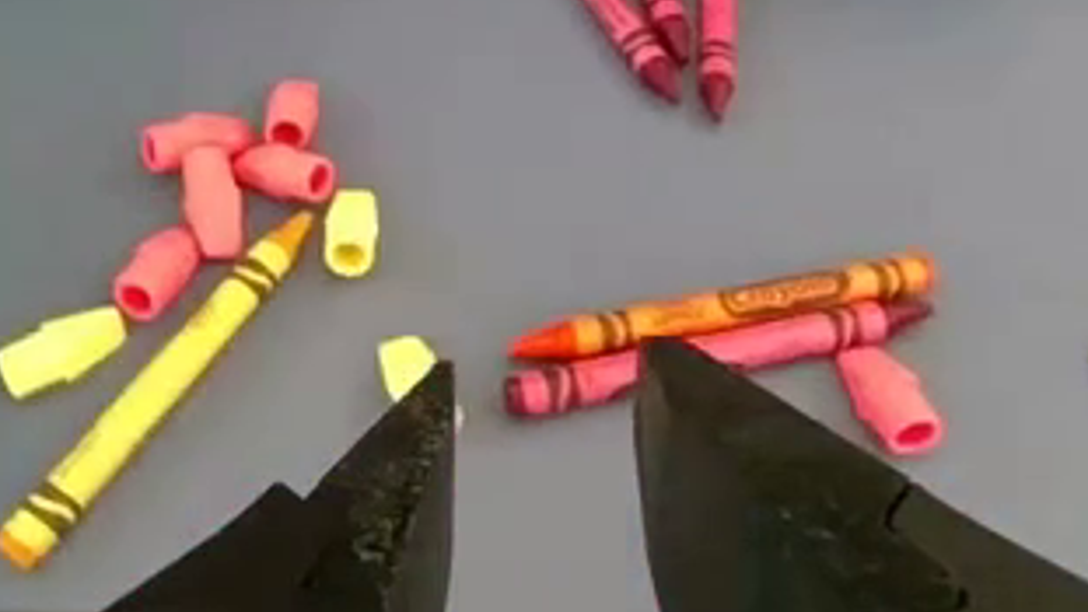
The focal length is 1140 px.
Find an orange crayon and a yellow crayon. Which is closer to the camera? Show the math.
Orange crayon: pixel (872, 281), depth ≈ 23.4 cm
Yellow crayon: pixel (47, 512), depth ≈ 20.3 cm
Compare the depths: 20.3 < 23.4
Closer to the camera: yellow crayon
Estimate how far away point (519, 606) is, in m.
0.20
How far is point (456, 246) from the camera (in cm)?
25.0
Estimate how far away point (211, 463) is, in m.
0.22
